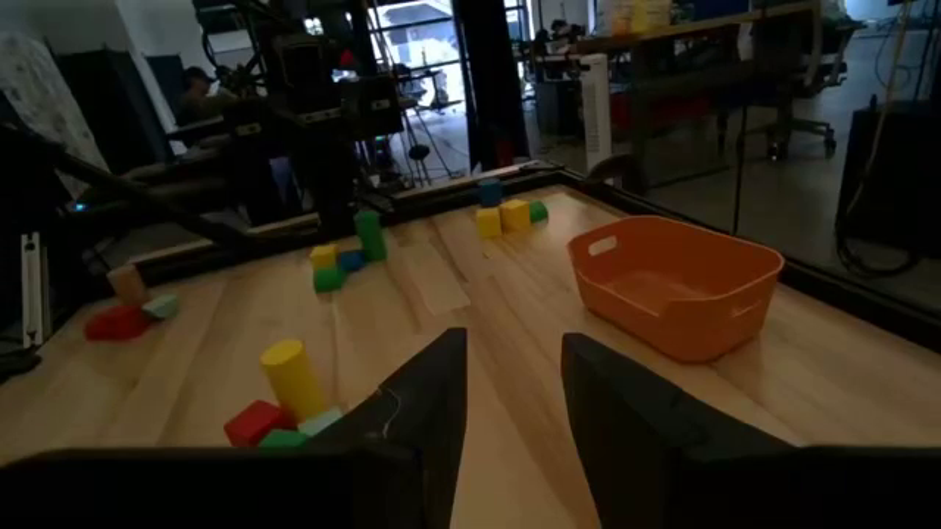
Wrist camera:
<question>Suppose the yellow block near (285,365) stays put and the gripper edges right from the camera's view. Does the gap between them shrink?</question>
<answer>no</answer>
<question>If a spotlight crossed the photo starting at the right edge, would it light the red block near (262,418) after or before lighting the centre?</question>
<answer>after</answer>
<question>Of right or left, which half of the picture contains the red block near (262,418)?</question>
<answer>left</answer>
